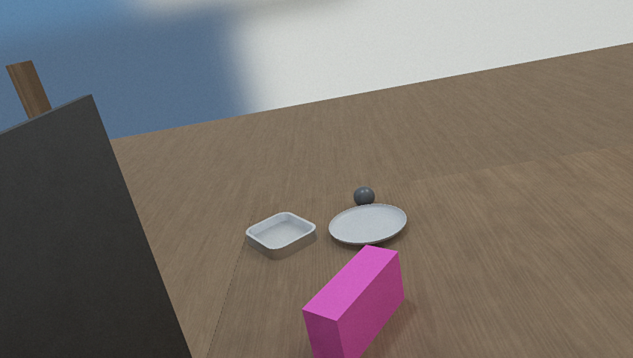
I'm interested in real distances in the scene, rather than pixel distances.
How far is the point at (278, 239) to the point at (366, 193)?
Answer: around 0.193 m
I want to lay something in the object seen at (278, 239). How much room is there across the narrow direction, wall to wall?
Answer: around 0.089 m
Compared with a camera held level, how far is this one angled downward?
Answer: around 22°
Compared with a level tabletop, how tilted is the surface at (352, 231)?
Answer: around 0°
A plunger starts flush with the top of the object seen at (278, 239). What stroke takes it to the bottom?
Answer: around 0.017 m
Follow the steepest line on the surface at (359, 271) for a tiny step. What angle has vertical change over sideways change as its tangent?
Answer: around 0°
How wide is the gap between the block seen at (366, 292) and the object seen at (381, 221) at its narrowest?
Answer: around 0.107 m
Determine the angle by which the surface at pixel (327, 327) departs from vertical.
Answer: around 0°
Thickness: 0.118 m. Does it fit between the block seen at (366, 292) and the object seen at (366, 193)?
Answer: yes
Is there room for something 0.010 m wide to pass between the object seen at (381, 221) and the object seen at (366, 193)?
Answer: no
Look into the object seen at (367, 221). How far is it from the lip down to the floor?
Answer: around 0.013 m
